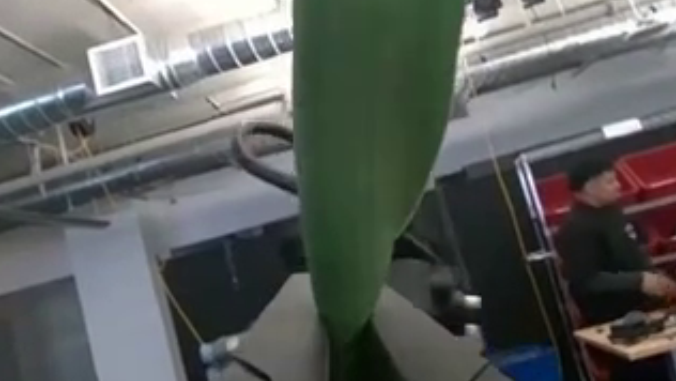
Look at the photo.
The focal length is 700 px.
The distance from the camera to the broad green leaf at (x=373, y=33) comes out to 8 cm.
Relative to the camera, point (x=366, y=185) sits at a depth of 9 cm.
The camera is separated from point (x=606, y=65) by 470 cm.
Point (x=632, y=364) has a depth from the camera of 321 cm.
